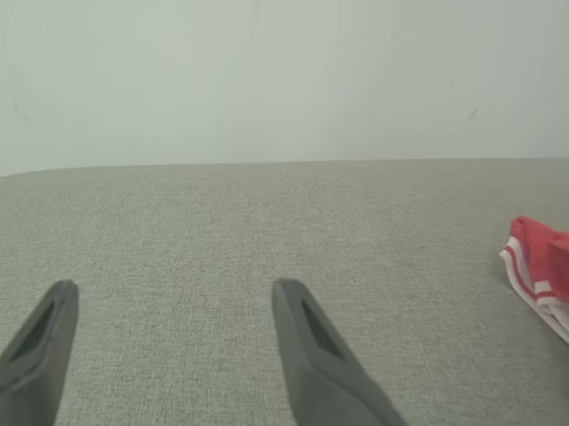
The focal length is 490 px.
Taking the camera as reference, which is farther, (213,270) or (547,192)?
(547,192)

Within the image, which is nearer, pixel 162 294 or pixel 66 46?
pixel 162 294

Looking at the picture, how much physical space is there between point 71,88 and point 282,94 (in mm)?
278

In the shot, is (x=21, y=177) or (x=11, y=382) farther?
(x=21, y=177)

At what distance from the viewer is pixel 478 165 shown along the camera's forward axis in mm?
497

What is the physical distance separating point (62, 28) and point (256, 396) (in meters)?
0.557

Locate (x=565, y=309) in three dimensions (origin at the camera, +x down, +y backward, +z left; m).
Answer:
(0.052, -0.281, -0.144)

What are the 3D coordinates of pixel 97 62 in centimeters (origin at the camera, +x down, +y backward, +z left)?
(-19.7, -61.6, 23.8)

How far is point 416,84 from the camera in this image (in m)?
0.675

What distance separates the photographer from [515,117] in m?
0.706

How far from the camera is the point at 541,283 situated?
0.952 ft

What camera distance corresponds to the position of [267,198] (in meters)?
0.408

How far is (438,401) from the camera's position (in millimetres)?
232

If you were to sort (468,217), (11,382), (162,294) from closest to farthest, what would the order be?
(11,382) < (162,294) < (468,217)

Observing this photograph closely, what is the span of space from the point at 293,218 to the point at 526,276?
0.149m

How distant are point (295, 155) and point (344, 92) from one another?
0.097 m

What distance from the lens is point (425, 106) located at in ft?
2.259

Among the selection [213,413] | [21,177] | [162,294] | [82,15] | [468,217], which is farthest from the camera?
[82,15]

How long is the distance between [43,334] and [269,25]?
0.598 meters

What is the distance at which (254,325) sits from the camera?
0.266 meters

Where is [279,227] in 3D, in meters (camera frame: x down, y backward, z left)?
(0.011, -0.359, 0.004)

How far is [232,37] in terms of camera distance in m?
0.625

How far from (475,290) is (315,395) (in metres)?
0.239
